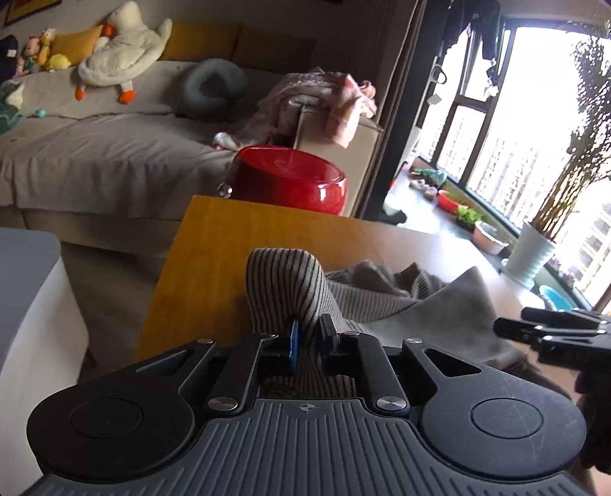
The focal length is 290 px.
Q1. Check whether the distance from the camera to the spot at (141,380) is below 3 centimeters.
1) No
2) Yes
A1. 1

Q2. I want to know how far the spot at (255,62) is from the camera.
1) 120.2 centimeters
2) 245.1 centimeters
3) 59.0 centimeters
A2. 1

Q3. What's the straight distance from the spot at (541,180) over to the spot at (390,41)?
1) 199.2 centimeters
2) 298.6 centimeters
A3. 1

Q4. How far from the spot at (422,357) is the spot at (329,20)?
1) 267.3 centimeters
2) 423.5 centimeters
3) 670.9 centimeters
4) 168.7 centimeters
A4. 4

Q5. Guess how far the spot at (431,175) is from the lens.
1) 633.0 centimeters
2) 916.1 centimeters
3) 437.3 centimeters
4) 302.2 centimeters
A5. 4

